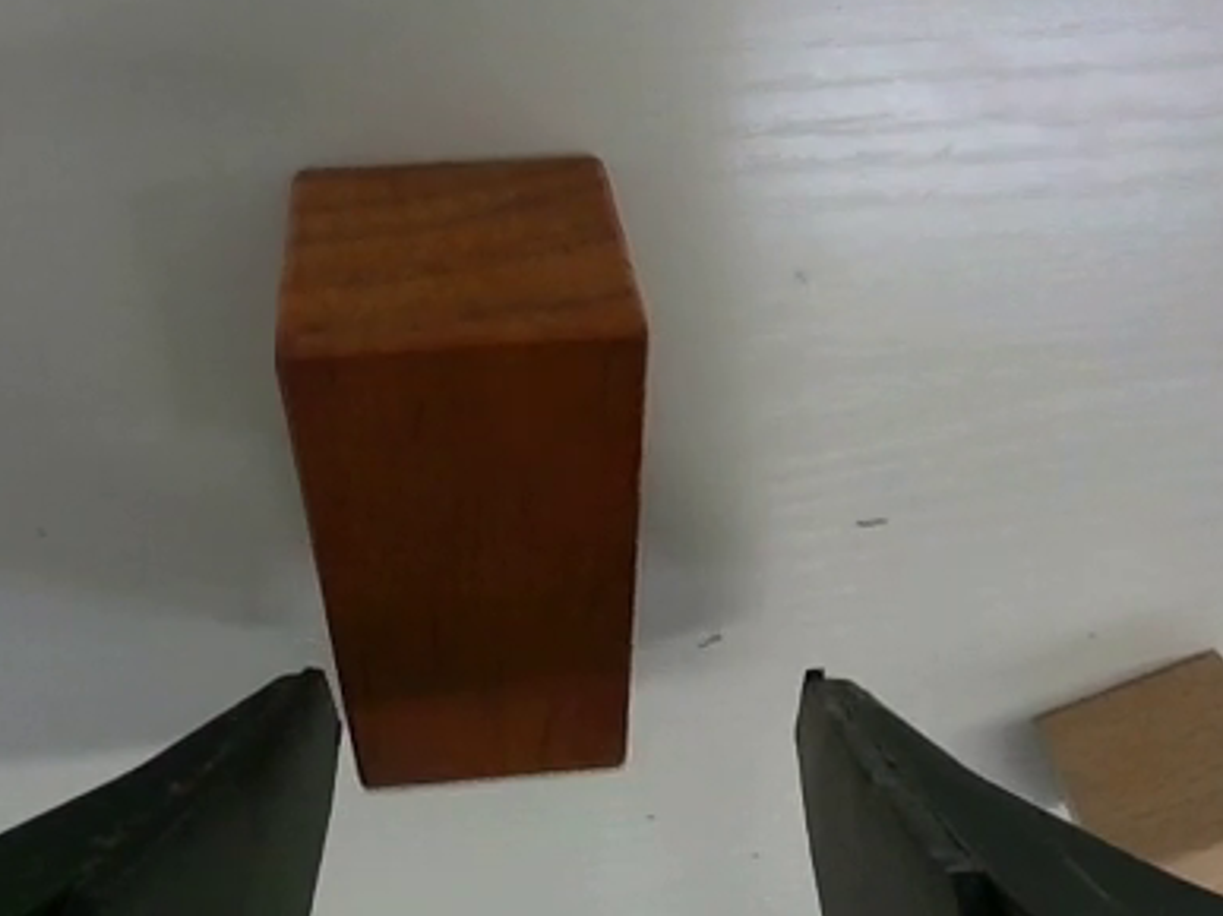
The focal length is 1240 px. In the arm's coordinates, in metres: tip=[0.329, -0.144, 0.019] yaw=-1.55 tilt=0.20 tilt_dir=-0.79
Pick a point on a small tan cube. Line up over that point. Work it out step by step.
Small tan cube: at (1177, 772)
Going straight down, the gripper lands at: (559, 698)
Offset right in the picture ~ 0.088 m
Offset up in the picture ~ -0.031 m
Picture right, in the arm's axes = (cos(yaw), sin(yaw)) = (cos(-1.55), sin(-1.55)) = (0.021, -1.000)
Picture up, in the arm's axes = (-sin(yaw), cos(yaw)) = (1.000, 0.021)
Move = offset right * picture right + offset up * picture up = 0.088 * (0.021, -1.000) + (-0.031) * (1.000, 0.021) = (-0.029, -0.089) m
Goal = tip + move = (0.329, -0.144) + (-0.029, -0.089) = (0.300, -0.233) m
Distance to move = sqrt((-0.029)**2 + (-0.089)**2) = 0.094 m
Lined up to begin with (within 0.02 m)? 0.094 >= 0.02, so no
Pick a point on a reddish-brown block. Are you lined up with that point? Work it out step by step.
Reddish-brown block: at (459, 298)
Going straight down, the gripper lands at: (559, 698)
Offset right in the picture ~ -0.008 m
Offset up in the picture ~ 0.062 m
Picture right, in the arm's axes = (cos(yaw), sin(yaw)) = (cos(-1.55), sin(-1.55)) = (0.021, -1.000)
Picture up, in the arm's axes = (-sin(yaw), cos(yaw)) = (1.000, 0.021)
Move = offset right * picture right + offset up * picture up = -0.008 * (0.021, -1.000) + 0.062 * (1.000, 0.021) = (0.062, 0.009) m
Goal = tip + move = (0.329, -0.144) + (0.062, 0.009) = (0.391, -0.135) m
Distance to move = sqrt(0.062**2 + 0.009**2) = 0.063 m
Lined up (within 0.02 m)? 0.063 >= 0.02, so no
